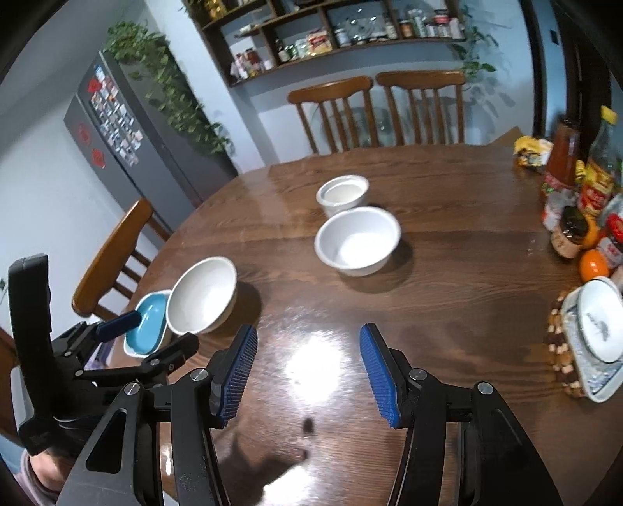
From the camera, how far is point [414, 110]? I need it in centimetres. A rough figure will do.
89cm

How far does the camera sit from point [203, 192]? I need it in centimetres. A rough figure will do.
130cm

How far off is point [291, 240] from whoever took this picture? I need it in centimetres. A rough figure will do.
43cm

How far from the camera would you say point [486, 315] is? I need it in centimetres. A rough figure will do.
23cm

